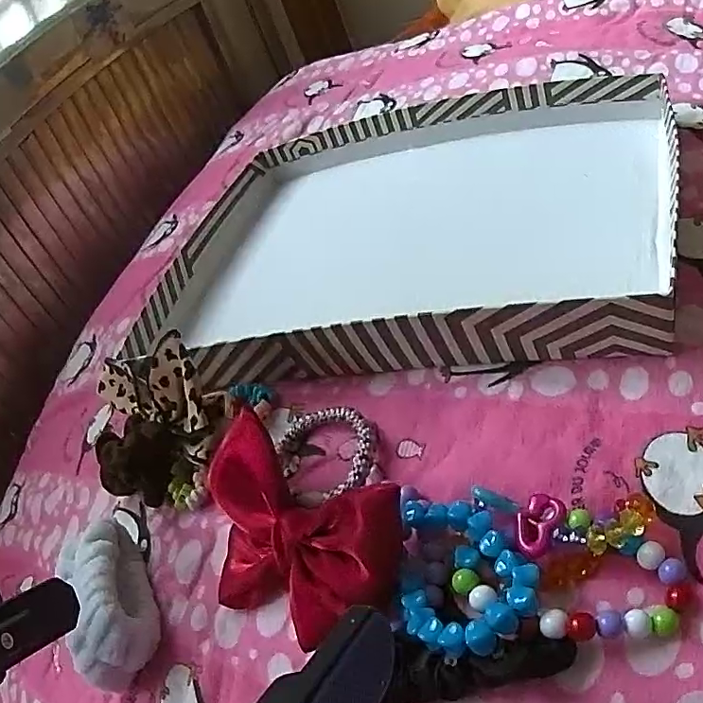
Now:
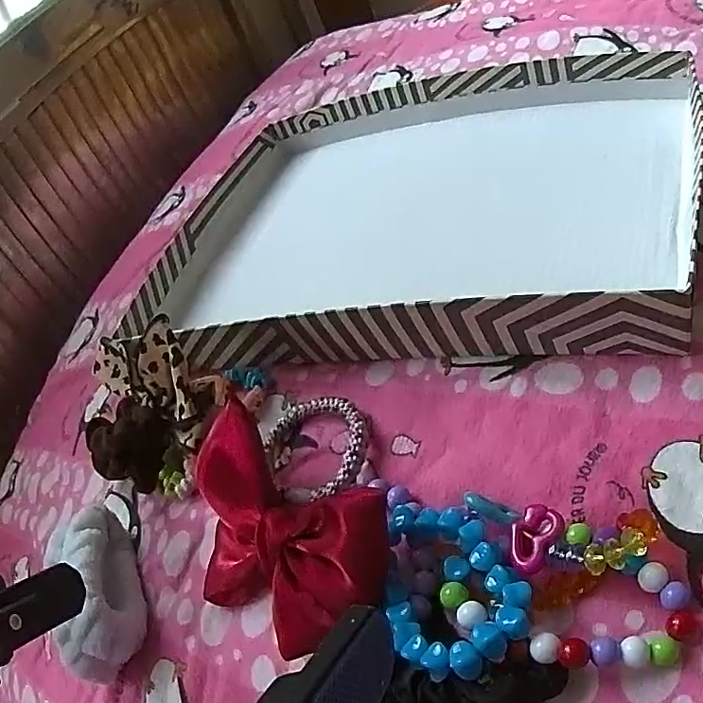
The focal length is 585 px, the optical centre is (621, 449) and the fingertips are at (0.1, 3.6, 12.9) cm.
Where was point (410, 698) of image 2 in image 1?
[426, 679]
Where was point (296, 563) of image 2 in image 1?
[312, 560]
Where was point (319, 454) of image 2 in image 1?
[327, 461]
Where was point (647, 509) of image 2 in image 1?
[642, 494]
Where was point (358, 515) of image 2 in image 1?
[373, 509]
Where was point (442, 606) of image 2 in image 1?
[453, 593]
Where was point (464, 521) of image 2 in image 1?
[472, 513]
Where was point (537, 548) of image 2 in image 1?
[542, 533]
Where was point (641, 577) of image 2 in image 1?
[640, 556]
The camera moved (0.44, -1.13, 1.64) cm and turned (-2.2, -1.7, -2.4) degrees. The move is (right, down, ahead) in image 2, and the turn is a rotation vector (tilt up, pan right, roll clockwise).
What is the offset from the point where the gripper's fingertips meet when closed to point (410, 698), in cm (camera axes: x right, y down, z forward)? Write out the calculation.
Same point in image 1: (426, 679)
Lens distortion: too large to triangulate
Depth by eye ≈ 16.1 cm
Right of the camera ≈ -6.5 cm
Down from the camera ≈ 7.7 cm
Offset = (right, down, depth) - fingertips = (-6.5, 7.7, 16.1) - (0.1, 3.6, 12.9) = (-6.6, 4.1, 3.2) cm
If I closed now, would that point be between the fingertips? no
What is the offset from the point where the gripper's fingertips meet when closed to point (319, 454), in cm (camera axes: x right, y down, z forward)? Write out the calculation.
Same point in image 1: (327, 461)
Lens distortion: noticeable, but triangulation still works here
Corrected for the turn = (327, 461) rotated by (2.2, 1.7, 2.4) degrees = (349, 427)
Disparity in x = 349 - 319 = 30 px
Pixels from centre = 349 - 621 = -272 px
Depth = (focal length * move right - pixels from centre * move ahead) / disparity = (585 * 0.44 - (-272) * 1.64) / 30 = (257.4 - (-446.08)) / 30 = 703.48 / 30 = 23.4 cm
Right of the camera ≈ -13.4 cm
Down from the camera ≈ 0.2 cm
Offset = (right, down, depth) - fingertips = (-13.4, 0.2, 23.4) - (0.1, 3.6, 12.9) = (-13.5, -3.4, 10.5) cm
If I closed now, would that point be between the fingertips? no
